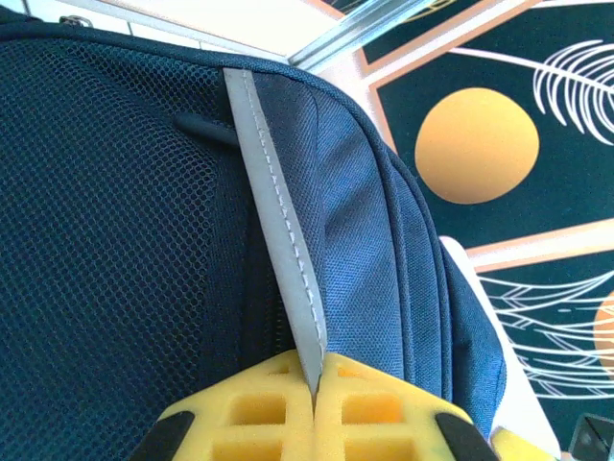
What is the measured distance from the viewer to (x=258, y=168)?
96mm

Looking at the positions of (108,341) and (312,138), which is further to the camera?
(312,138)

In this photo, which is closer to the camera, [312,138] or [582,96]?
[312,138]

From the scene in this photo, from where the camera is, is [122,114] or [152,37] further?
[152,37]

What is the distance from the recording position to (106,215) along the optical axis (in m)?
0.10

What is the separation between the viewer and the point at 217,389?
71 millimetres

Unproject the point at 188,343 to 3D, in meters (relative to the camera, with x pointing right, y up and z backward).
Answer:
(-0.030, -0.029, -0.098)

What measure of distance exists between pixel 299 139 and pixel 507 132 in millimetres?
555

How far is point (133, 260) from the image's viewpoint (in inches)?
3.99

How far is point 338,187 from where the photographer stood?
0.13m

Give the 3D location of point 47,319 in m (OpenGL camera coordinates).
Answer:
(-0.063, -0.021, -0.091)

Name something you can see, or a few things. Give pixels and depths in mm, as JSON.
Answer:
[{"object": "backpack", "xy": [114, 192], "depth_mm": 104}]

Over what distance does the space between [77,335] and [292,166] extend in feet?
0.23

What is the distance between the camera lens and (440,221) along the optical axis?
0.64 metres

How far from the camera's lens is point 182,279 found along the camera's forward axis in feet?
0.34

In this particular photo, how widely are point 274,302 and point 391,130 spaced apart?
0.61 meters

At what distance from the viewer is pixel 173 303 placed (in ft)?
0.33

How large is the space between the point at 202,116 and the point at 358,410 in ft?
0.30
